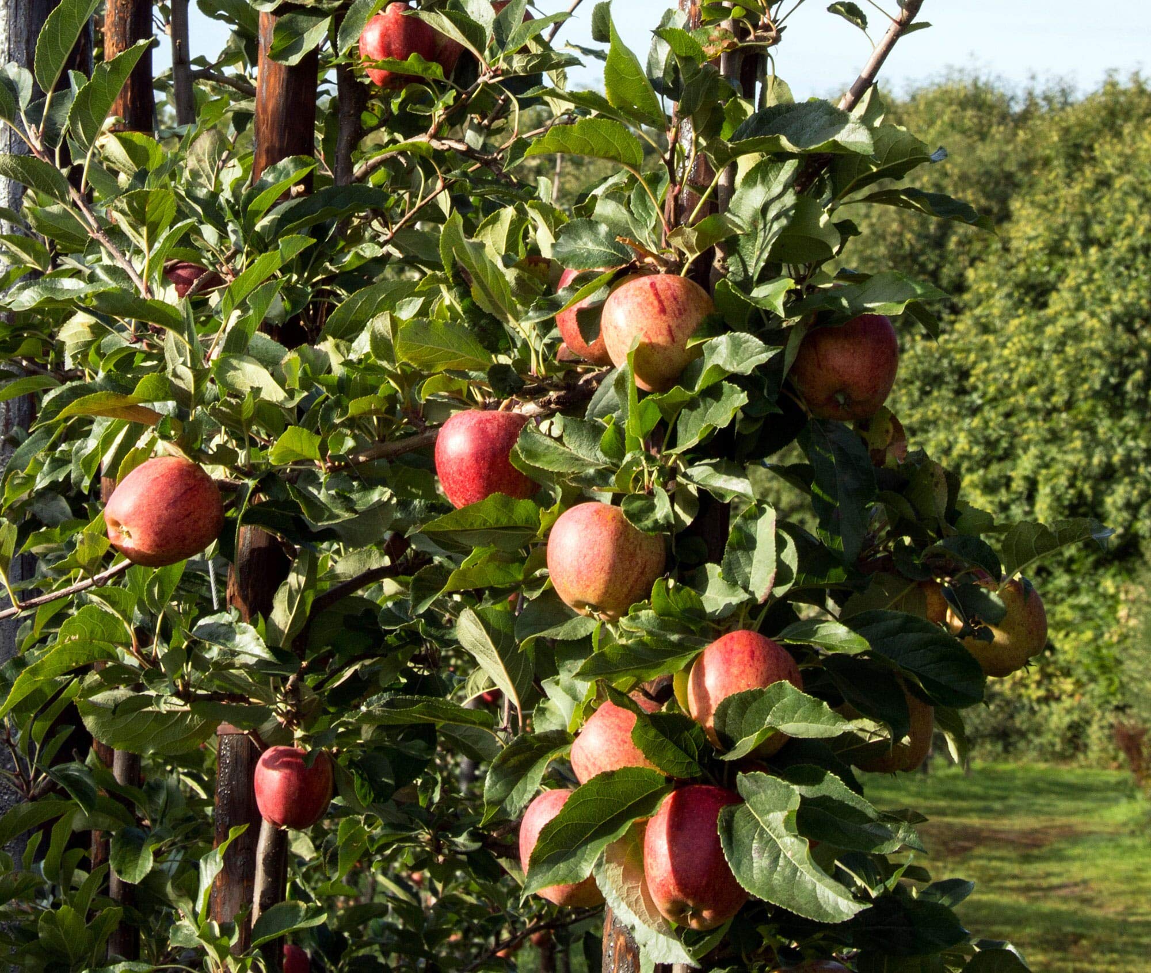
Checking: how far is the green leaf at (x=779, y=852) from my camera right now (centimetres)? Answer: Around 93.3 cm.
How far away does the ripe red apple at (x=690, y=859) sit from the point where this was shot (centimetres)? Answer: Around 97.0 cm.
